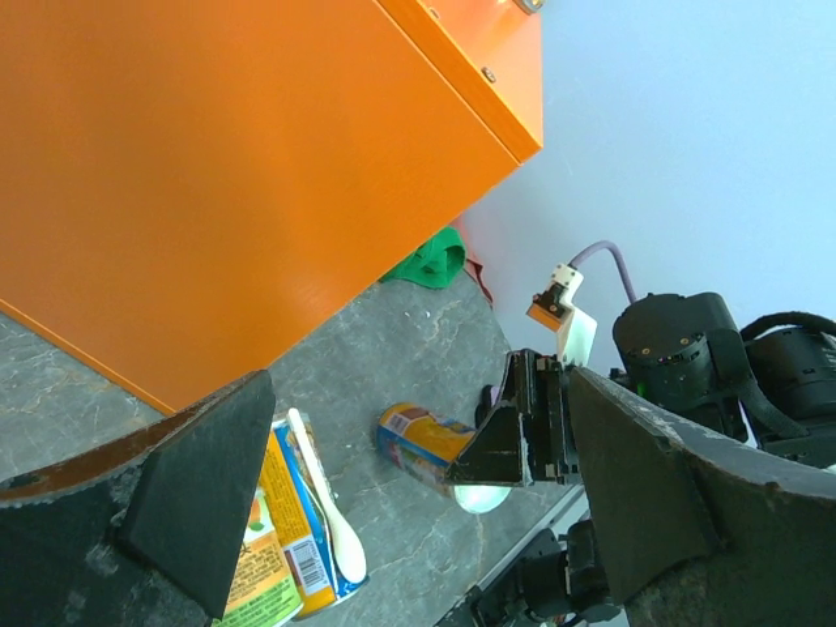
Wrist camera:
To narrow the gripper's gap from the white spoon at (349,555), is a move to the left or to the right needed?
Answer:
left
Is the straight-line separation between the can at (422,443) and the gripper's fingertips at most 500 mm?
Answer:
yes
